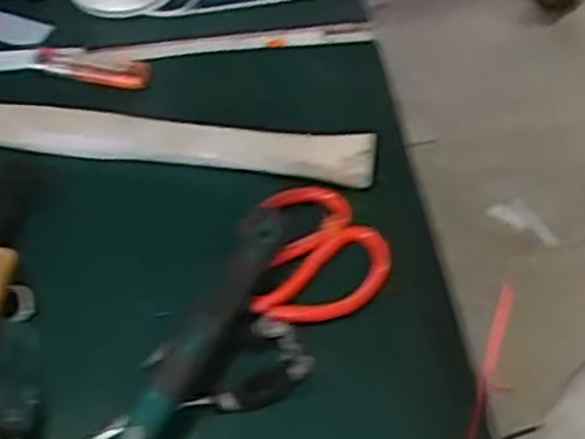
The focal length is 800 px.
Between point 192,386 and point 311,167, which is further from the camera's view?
point 311,167

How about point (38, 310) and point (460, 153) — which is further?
point (460, 153)

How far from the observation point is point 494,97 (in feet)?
5.24

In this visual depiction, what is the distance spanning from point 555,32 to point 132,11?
51.66 inches

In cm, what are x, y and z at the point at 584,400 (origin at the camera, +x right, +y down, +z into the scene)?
(8.3, 5.2, 23.4)

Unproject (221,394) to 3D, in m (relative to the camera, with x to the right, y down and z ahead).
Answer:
(-0.040, 0.100, 0.455)

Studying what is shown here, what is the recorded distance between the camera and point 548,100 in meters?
1.56

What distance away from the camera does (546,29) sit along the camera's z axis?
5.655 ft

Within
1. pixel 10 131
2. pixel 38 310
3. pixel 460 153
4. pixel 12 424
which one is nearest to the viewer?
pixel 12 424

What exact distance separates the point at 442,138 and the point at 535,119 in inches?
8.25

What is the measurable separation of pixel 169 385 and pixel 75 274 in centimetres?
11.0

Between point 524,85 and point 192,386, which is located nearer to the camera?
point 192,386

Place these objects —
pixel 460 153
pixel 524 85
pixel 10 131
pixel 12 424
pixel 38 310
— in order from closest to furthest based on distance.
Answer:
pixel 12 424 < pixel 38 310 < pixel 10 131 < pixel 460 153 < pixel 524 85

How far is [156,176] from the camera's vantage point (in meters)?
0.55

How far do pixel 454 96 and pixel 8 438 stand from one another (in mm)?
1299

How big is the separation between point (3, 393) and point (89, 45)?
0.28m

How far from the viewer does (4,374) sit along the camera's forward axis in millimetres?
459

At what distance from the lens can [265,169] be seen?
54.2 cm

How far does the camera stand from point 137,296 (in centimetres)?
50.6

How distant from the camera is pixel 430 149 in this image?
1.45m

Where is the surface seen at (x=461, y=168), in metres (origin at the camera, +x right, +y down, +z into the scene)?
(0.309, -0.094, 1.488)

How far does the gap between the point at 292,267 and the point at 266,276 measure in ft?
0.06

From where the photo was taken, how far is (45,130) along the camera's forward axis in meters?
0.55
